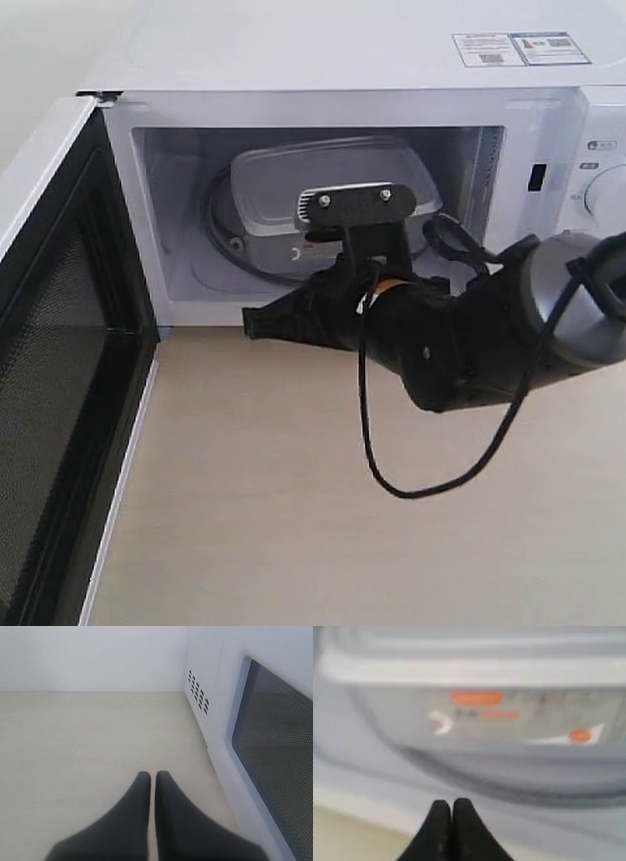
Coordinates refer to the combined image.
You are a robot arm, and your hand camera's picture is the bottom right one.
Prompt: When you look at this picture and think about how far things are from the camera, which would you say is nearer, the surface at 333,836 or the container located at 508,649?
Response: the container located at 508,649

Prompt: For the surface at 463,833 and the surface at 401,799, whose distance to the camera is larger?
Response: the surface at 401,799

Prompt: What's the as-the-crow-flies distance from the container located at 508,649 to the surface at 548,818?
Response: about 7.9 cm

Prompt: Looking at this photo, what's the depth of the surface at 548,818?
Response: about 15.0 cm

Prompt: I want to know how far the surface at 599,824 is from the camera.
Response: about 14.5 cm

